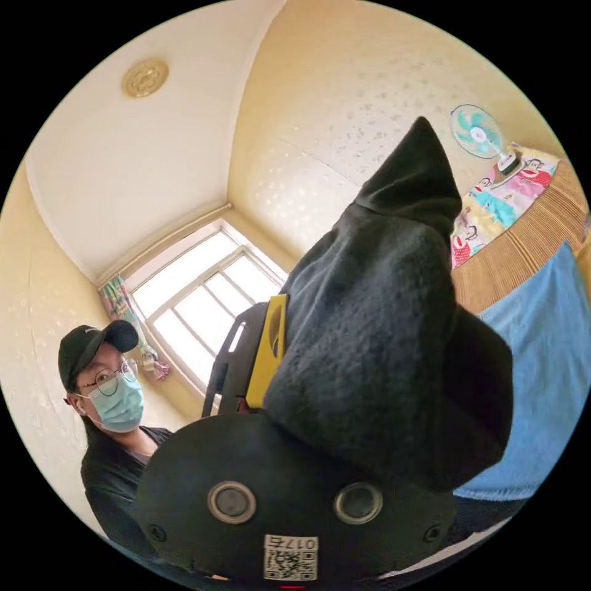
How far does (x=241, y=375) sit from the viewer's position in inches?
2.58
